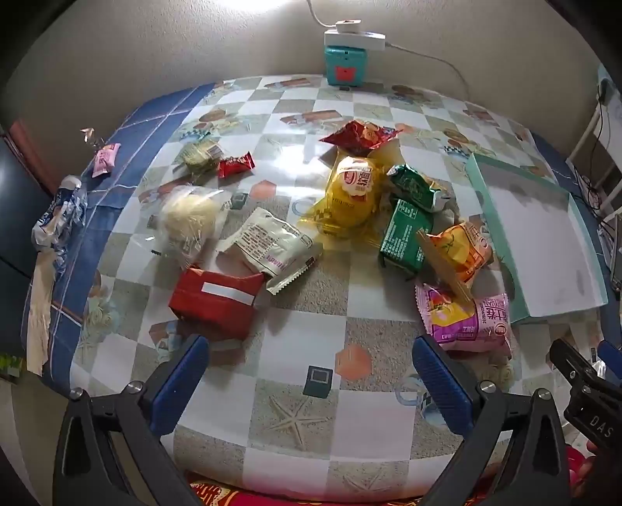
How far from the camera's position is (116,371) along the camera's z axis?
6.73 inches

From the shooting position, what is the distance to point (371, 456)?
14.2cm

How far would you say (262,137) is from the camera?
303 mm

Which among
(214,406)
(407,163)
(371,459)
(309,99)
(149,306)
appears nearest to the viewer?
(371,459)

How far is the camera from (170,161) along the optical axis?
0.297 m

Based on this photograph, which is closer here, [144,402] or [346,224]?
[144,402]

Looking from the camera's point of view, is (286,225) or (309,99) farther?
(309,99)

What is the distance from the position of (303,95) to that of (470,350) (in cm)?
46.4

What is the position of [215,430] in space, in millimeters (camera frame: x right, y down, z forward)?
(-79, 135, 154)

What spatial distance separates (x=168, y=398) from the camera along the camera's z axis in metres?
0.062

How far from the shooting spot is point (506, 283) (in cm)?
20.0

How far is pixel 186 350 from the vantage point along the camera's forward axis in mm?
86

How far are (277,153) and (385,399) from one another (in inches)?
11.79

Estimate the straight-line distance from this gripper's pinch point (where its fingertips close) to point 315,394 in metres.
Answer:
0.075

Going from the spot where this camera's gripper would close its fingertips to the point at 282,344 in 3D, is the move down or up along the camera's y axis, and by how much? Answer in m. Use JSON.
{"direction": "down", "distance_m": 0.028}

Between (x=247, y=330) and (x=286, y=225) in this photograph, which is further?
(x=286, y=225)

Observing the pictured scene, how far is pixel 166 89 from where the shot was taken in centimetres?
43.0

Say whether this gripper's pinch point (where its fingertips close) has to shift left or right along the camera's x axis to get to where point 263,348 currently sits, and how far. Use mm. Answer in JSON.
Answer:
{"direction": "left", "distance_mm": 38}

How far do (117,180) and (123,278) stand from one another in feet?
0.707

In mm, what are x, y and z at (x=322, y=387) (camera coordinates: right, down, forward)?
(10, 94, 171)

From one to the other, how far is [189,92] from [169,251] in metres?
0.503

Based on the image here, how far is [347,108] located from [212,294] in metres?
0.360

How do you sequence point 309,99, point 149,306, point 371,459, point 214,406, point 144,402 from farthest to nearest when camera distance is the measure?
point 309,99 > point 149,306 > point 214,406 > point 371,459 > point 144,402

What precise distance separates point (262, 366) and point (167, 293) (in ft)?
0.396

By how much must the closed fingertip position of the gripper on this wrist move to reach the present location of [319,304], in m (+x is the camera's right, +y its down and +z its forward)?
(0.008, -0.004, 0.072)

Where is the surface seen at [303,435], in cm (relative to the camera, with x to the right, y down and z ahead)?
(-0.5, 13.1, 15.4)

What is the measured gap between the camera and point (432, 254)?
0.175 meters
